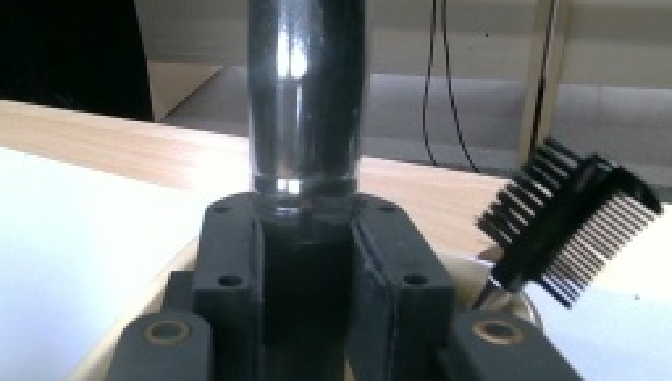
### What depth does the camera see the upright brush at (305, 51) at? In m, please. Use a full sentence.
The upright brush at (305, 51) lies at roughly 0.084 m from the camera.

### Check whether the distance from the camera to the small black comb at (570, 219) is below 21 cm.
Yep

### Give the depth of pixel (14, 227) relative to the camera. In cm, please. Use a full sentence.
The estimated depth of pixel (14, 227) from the camera is 33.5 cm.

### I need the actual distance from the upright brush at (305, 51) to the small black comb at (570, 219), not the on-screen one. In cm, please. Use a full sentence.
The Euclidean distance from the upright brush at (305, 51) to the small black comb at (570, 219) measures 6.0 cm.

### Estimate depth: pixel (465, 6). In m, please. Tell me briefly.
Pixel (465, 6) appears at a camera distance of 1.316 m.

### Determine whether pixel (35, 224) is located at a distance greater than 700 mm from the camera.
Nope

